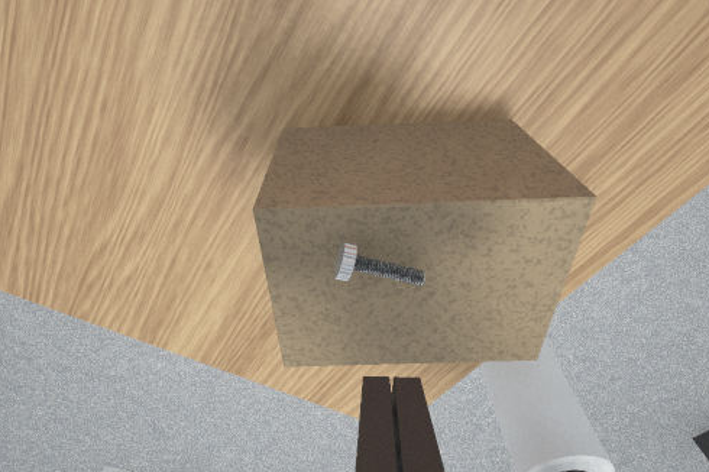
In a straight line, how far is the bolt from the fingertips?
The straight-line distance between the gripper tips and the bolt is 5.2 cm.

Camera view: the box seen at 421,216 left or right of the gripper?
Measured against the claw, the box lies right.

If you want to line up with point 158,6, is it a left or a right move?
The lateral correction needed for point 158,6 is to the left.

